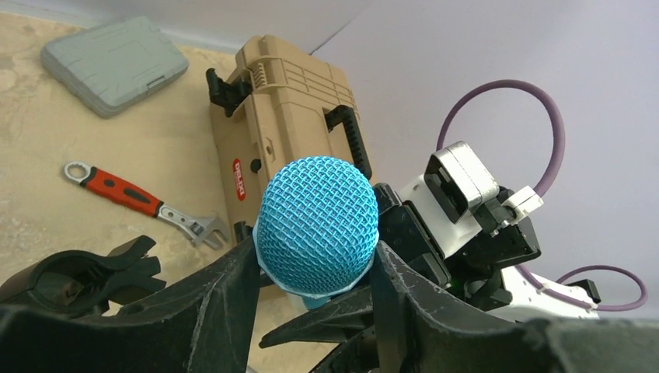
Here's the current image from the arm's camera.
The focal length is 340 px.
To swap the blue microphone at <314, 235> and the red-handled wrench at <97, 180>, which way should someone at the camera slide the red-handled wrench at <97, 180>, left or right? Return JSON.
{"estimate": "right"}
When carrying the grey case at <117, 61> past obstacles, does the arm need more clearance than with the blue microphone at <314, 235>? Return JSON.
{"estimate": "yes"}
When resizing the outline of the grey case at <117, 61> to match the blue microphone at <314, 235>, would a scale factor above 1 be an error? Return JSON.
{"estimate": "yes"}
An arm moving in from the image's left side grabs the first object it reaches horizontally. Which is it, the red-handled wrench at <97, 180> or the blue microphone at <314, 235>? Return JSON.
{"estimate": "the red-handled wrench"}
